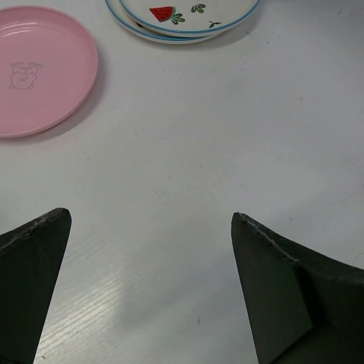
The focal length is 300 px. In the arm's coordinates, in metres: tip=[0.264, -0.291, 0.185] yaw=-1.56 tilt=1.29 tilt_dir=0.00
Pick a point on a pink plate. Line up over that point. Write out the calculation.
Pink plate: at (14, 70)
Going straight down, the gripper lands at: (148, 266)
Error right in the picture ≈ -0.179 m
Error up in the picture ≈ 0.243 m
Picture right, in the arm's axes = (cos(yaw), sin(yaw)) = (cos(-1.56), sin(-1.56)) = (0.011, -1.000)
Picture up, in the arm's axes = (-sin(yaw), cos(yaw)) = (1.000, 0.011)
Move = error right × picture right + error up × picture up = -0.179 × (0.011, -1.000) + 0.243 × (1.000, 0.011) = (0.241, 0.182) m
Goal = tip + move = (0.264, -0.291) + (0.241, 0.182) = (0.505, -0.109) m
Length of the move = √(0.241² + 0.182²) = 0.302 m
Lined up before the move (within 0.02 m)? 0.302 ≥ 0.02, so no
